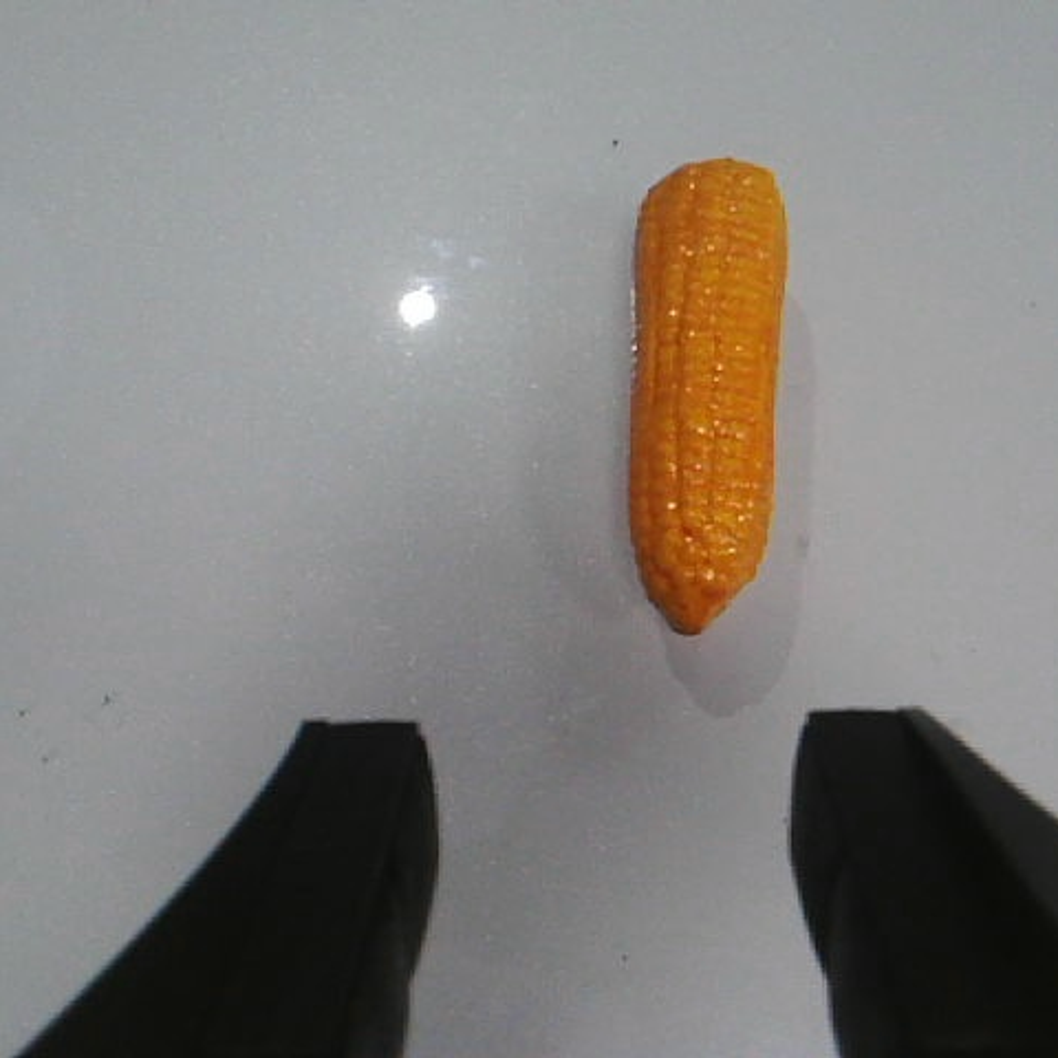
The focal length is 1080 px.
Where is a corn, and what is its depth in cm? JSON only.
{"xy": [710, 254], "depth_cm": 29.1}
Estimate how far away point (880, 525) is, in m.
0.311
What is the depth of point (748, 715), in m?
0.294
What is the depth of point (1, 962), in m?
0.280
